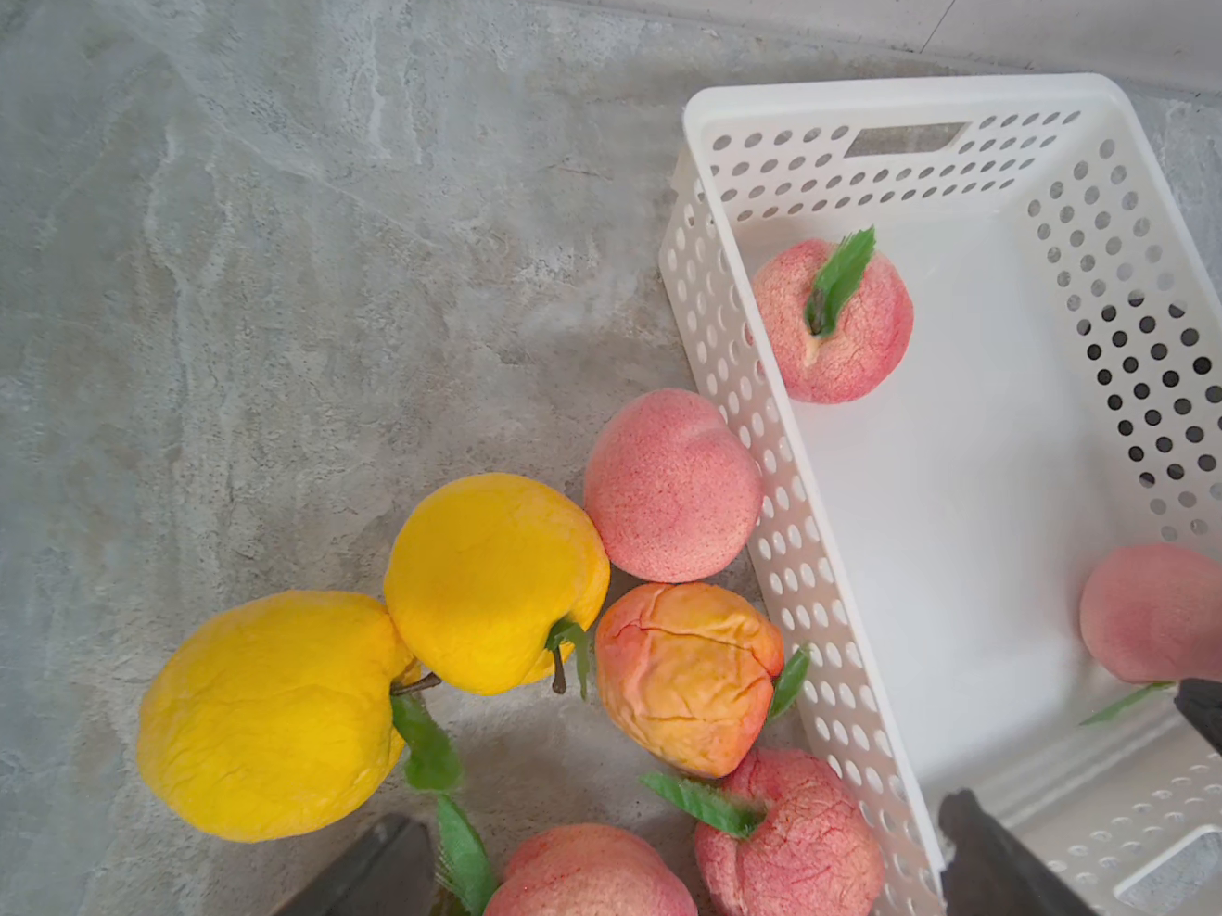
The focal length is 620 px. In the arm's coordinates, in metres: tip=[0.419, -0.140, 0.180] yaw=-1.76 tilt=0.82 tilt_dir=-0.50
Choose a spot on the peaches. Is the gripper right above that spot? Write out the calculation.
Peaches: at (674, 486)
Going straight down, the gripper lands at: (567, 738)
Gap right in the picture ≈ 0.024 m
Gap up in the picture ≈ 0.079 m
Picture right, in the arm's axes = (cos(yaw), sin(yaw)) = (cos(-1.76), sin(-1.76)) = (-0.188, -0.982)
Picture up, in the arm's axes = (-sin(yaw), cos(yaw)) = (0.982, -0.188)
Move = gap right × picture right + gap up × picture up = 0.024 × (-0.188, -0.982) + 0.079 × (0.982, -0.188) = (0.073, -0.038) m
Goal = tip + move = (0.419, -0.140) + (0.073, -0.038) = (0.492, -0.178) m
Distance to move = √(0.073² + (-0.038)²) = 0.082 m
Lined up (within 0.02 m)? 0.082 ≥ 0.02, so no
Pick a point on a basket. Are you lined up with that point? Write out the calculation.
Basket: at (886, 90)
Going straight down, the gripper lands at: (567, 738)
Gap right in the picture ≈ 0.107 m
Gap up in the picture ≈ 0.240 m
Picture right, in the arm's axes = (cos(yaw), sin(yaw)) = (cos(-1.76), sin(-1.76)) = (-0.188, -0.982)
Picture up, in the arm's axes = (-sin(yaw), cos(yaw)) = (0.982, -0.188)
Move = gap right × picture right + gap up × picture up = 0.107 × (-0.188, -0.982) + 0.240 × (0.982, -0.188) = (0.216, -0.150) m
Goal = tip + move = (0.419, -0.140) + (0.216, -0.150) = (0.635, -0.290) m
Distance to move = √(0.216² + (-0.150)²) = 0.263 m
Lined up (within 0.02 m)? 0.263 ≥ 0.02, so no
